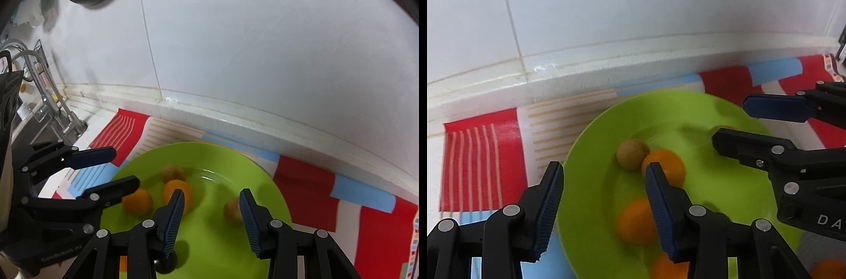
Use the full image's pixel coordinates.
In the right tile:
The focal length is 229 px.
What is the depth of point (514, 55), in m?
0.195
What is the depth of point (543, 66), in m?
0.213
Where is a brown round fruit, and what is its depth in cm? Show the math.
Location: (631, 153)
Endpoints: (623, 169), (638, 139)
Size in the image = sqrt((638 - 623)**2 + (169 - 139)**2) = 34 px
Real size ~ 2.7 cm
Distance from the camera = focal length * real size / size in the image = 229 * 2.7 / 34 = 18.2 cm
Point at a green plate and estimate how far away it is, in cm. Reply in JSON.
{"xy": [595, 154], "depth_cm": 18.3}
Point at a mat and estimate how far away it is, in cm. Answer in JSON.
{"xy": [480, 166], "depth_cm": 18.3}
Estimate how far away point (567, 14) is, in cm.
18.1
